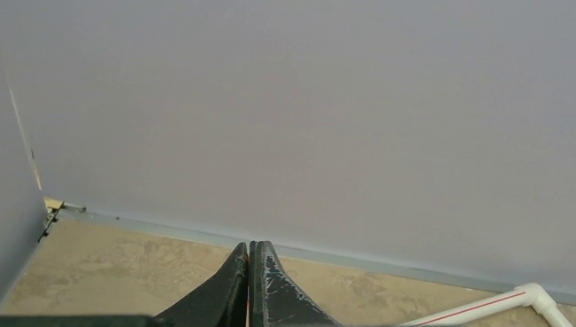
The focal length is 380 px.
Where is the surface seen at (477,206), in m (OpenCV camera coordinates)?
(0.277, 0.063, 0.561)

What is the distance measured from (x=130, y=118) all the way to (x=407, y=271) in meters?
0.500

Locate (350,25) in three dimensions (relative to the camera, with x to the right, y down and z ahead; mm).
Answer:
(65, -143, 407)

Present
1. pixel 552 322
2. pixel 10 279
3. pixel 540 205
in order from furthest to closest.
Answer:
1. pixel 552 322
2. pixel 540 205
3. pixel 10 279

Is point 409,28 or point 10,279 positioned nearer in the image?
point 409,28

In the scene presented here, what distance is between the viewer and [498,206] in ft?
1.833

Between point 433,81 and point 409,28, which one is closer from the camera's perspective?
point 409,28

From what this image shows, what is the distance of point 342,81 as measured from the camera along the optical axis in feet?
1.464

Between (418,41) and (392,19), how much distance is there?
0.122ft

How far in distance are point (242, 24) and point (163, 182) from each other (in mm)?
270

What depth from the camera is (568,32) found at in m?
0.402

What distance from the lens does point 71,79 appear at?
1.510 feet

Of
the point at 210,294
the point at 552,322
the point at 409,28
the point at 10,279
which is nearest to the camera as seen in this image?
the point at 210,294

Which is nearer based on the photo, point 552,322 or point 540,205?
point 540,205

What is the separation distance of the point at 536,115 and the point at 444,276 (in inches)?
12.58

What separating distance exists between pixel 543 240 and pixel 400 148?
31.0 centimetres

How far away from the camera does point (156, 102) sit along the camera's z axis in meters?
0.475

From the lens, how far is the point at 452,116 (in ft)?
1.535

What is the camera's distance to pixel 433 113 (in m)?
0.468

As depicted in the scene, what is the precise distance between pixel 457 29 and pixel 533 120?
161 mm

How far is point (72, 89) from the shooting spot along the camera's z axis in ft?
1.541

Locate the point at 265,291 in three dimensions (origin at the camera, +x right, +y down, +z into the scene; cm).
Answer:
(-0.5, 3.1, 9.1)

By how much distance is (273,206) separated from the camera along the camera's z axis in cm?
57.9
